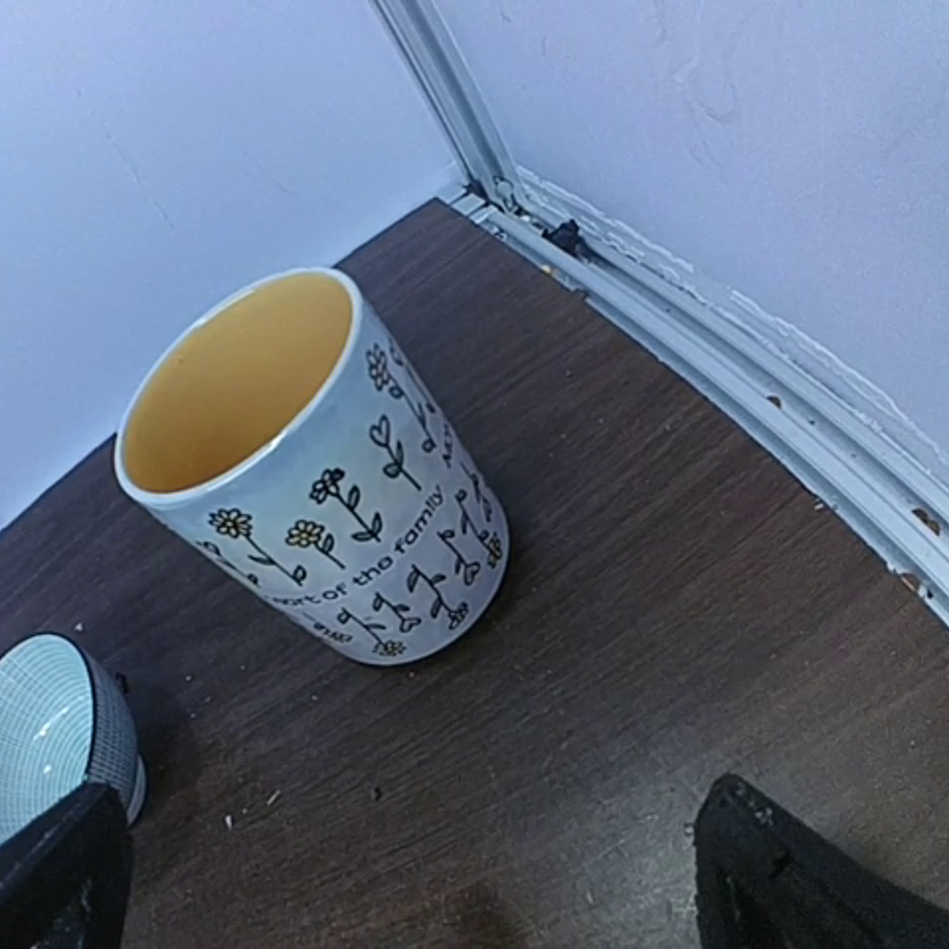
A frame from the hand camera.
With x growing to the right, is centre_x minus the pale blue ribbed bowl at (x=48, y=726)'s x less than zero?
no

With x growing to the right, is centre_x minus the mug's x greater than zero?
yes

